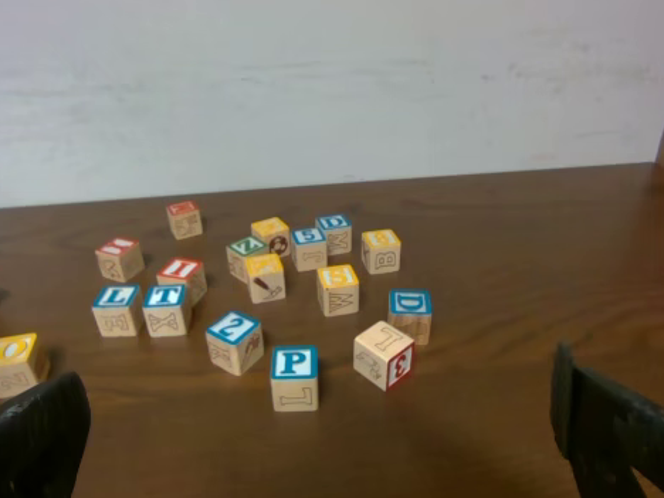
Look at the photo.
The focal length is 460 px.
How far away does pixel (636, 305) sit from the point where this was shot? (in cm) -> about 38.6 centimeters
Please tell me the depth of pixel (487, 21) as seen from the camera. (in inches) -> about 21.6 inches
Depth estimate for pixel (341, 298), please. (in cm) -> about 37.5 centimeters
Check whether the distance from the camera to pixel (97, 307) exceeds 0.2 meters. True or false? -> true
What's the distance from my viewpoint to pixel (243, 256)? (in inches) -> about 16.2 inches
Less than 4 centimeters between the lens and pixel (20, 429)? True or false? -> false
